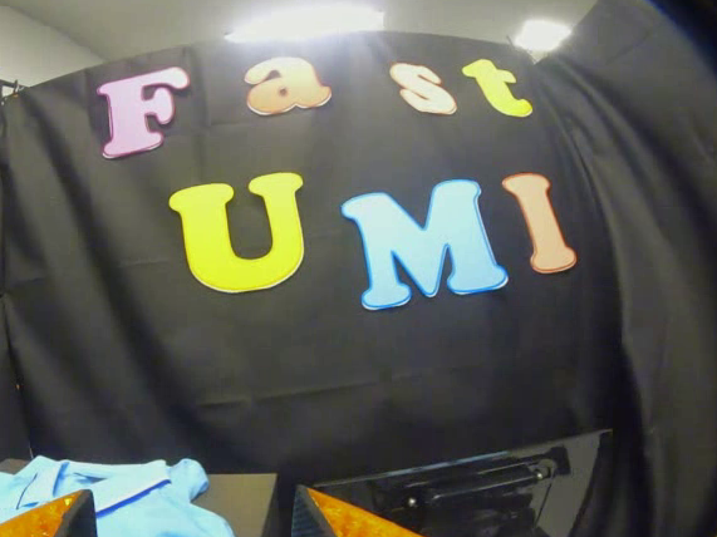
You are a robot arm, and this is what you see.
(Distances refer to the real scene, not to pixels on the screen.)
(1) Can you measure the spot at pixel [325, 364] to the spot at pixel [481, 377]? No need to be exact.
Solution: Around 41 centimetres.
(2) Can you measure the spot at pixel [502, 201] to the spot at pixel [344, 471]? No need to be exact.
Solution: Around 91 centimetres.
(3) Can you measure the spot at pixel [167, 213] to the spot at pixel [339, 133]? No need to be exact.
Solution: Around 53 centimetres.
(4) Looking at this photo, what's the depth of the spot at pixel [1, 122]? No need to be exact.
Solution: Around 88 centimetres.
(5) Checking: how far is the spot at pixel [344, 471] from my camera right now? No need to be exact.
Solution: Around 93 centimetres.
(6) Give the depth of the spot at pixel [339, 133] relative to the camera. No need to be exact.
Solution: Around 109 centimetres.
